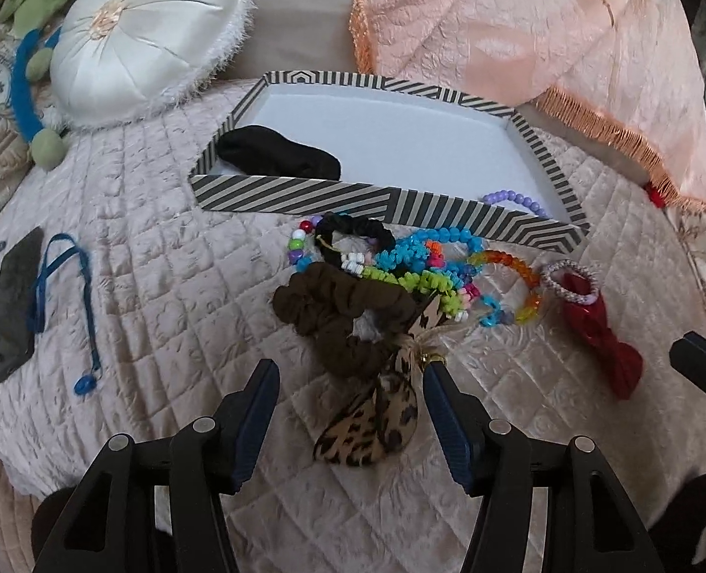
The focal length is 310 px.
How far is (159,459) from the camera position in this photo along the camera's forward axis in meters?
0.061

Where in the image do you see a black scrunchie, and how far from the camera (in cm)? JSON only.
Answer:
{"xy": [279, 159], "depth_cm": 19.6}

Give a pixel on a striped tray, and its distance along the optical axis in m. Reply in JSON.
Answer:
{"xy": [299, 197], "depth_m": 0.205}

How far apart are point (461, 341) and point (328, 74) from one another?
33.8 cm

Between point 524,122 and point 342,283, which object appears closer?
point 342,283

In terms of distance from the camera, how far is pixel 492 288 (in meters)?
0.202

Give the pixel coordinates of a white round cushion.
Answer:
(145, 39)

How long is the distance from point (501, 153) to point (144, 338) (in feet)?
1.265

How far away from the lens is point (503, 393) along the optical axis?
0.521ft

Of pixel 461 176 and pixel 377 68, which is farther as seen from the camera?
pixel 377 68

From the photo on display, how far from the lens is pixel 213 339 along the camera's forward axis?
0.162 meters

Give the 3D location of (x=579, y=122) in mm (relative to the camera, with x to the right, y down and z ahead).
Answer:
(364, -267, 341)

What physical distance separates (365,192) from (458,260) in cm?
8.3

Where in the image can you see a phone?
(16, 302)

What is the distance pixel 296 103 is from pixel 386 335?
12.08 inches

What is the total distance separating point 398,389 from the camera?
12.9cm

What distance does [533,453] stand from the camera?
2.51 inches

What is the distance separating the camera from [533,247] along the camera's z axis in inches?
9.11

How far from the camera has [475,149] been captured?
0.980ft

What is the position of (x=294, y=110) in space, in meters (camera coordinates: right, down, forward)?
(-0.067, -0.205, 0.310)

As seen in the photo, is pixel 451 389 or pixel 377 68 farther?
pixel 377 68
